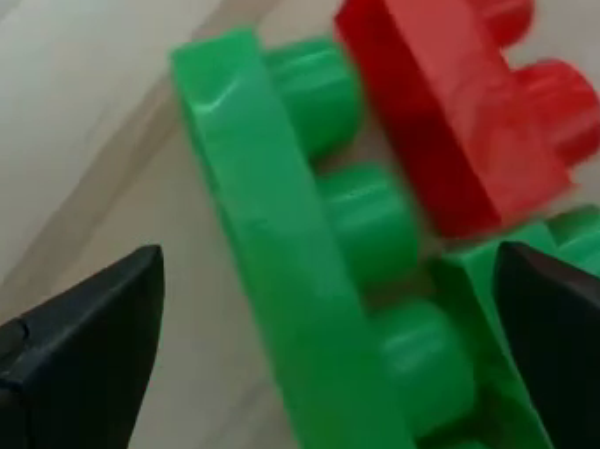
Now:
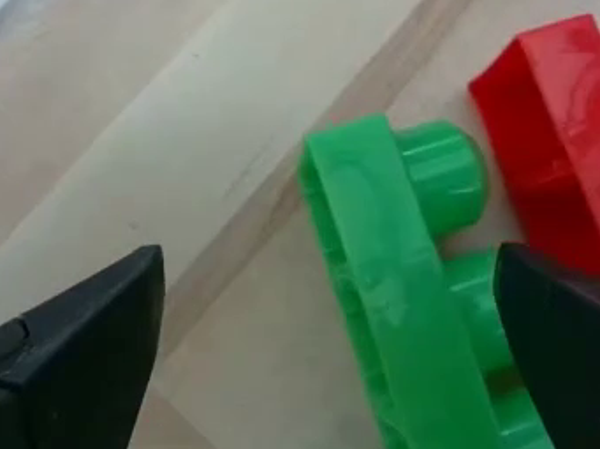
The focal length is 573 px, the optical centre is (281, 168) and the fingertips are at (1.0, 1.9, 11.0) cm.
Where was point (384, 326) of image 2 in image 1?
[261, 252]
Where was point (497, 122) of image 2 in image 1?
[359, 45]
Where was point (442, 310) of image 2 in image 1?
[315, 229]
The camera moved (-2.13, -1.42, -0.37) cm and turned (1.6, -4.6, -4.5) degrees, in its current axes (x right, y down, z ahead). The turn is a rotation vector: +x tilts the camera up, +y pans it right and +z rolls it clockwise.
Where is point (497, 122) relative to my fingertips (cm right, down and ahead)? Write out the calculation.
Same point in image 1: (359, 45)
Lens distortion: small
With the camera's turn undone = (359, 45) rotated by (-1.6, 4.6, 4.5) degrees = (415, 68)
Disparity in x = 415 - 497 = -82 px
Pixels from centre = 415 - 281 = 134 px
Depth = (focal length * move right - pixels from centre * move ahead) / disparity = (573 * (-2.13) - 134 * (-0.37)) / (-82) = (-1220.49 - (-49.58)) / (-82) = -1170.91 / (-82) = 14.3 cm
Right of the camera = (x - centre x) * depth / focal length = (497 - 281) * 14.3 / 573 = 5.4 cm
Down from the camera = (y - centre y) * depth / focal length = (122 - 168) * 14.3 / 573 = -1.1 cm
From the fingertips = (right, down, depth) - fingertips = (5.4, -1.1, 14.3) - (1.0, 1.9, 11.0) = (4.4, -3.0, 3.3) cm
Would the fingertips close on that exact spot? no
